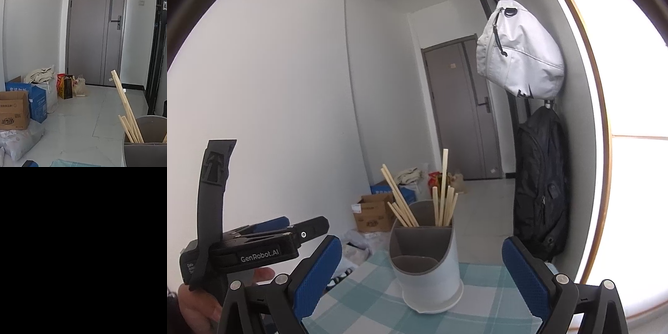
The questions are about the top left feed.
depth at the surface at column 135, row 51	8 ft.
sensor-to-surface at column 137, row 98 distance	7 ft.
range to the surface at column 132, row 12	8 ft.
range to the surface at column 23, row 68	5 ft.
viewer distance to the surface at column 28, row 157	3 ft.
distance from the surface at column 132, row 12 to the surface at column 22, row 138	7 ft.
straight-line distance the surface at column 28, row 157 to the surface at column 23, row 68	3 ft.
